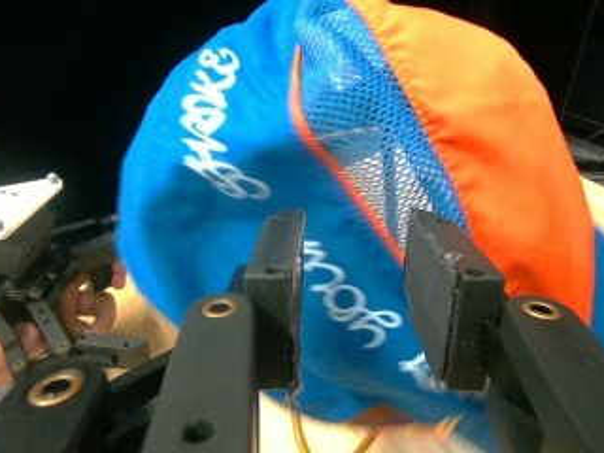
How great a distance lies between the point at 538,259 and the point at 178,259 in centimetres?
10.8

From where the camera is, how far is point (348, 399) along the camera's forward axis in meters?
0.144

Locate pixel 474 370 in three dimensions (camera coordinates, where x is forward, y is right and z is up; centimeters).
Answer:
(7.3, 3.1, -2.6)

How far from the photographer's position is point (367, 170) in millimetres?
114

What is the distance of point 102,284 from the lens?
33.9 centimetres

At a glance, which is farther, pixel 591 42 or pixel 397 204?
pixel 591 42

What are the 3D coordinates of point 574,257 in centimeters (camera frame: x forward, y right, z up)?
(11.6, 7.9, -0.9)

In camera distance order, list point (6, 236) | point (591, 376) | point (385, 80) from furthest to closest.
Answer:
point (6, 236) > point (385, 80) > point (591, 376)

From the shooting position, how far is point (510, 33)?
1277mm

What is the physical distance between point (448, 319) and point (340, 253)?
5.3 cm

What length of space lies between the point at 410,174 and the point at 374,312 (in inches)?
1.70

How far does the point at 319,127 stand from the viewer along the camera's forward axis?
0.365 ft

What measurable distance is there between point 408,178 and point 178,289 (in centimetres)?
8.2

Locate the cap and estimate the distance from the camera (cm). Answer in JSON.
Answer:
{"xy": [482, 150], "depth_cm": 11.1}

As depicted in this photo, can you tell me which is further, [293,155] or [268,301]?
[293,155]

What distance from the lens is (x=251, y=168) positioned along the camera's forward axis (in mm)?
117

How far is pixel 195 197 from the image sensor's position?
123mm

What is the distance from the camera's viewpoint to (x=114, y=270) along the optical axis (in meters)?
0.338
